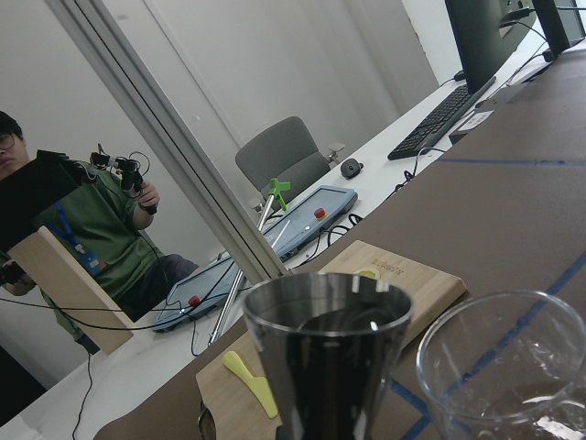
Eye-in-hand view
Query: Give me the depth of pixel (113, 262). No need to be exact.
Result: Roughly 60in.
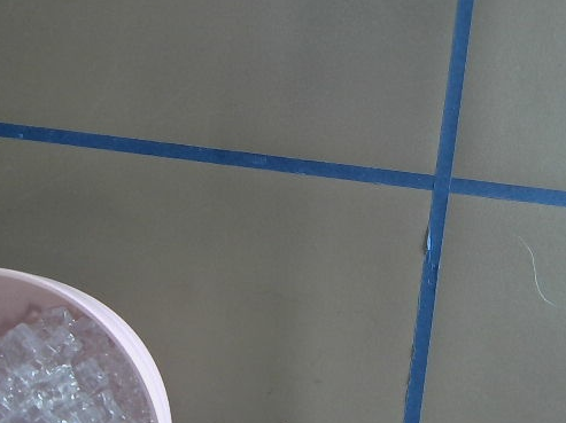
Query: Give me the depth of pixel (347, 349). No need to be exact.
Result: Roughly 14in.
